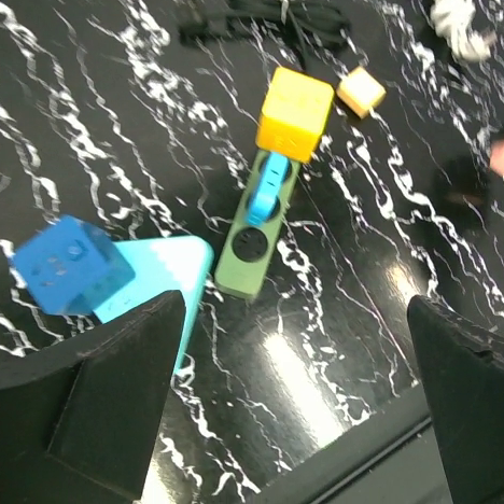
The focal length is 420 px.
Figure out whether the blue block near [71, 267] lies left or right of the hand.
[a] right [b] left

b

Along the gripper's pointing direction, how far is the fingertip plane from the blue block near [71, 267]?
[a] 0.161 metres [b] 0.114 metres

b

